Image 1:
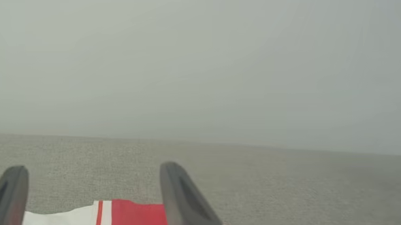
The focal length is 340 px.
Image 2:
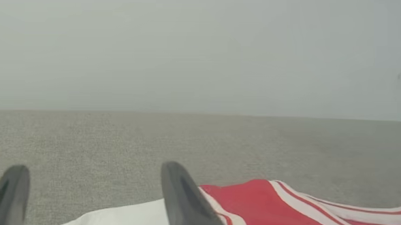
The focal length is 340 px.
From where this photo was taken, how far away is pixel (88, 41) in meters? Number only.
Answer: 0.549
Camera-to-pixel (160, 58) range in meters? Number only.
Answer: 0.611
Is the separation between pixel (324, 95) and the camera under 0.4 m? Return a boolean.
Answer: False
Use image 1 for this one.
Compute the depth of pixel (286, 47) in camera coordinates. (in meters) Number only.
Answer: 0.645
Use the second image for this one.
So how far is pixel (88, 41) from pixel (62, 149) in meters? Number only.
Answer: 0.276
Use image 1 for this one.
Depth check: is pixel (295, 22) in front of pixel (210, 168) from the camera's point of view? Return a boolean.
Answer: False
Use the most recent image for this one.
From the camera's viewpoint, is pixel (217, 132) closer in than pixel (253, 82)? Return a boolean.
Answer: True
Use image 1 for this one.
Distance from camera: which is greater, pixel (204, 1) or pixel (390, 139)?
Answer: pixel (390, 139)
